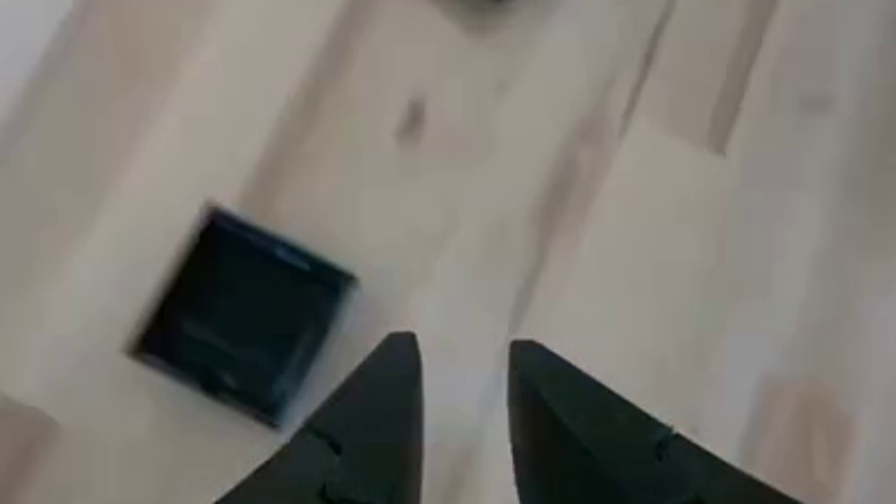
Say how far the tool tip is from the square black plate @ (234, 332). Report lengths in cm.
16.9 centimetres
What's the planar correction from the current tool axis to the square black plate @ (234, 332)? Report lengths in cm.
left: 7.2 centimetres, then down: 6.5 centimetres
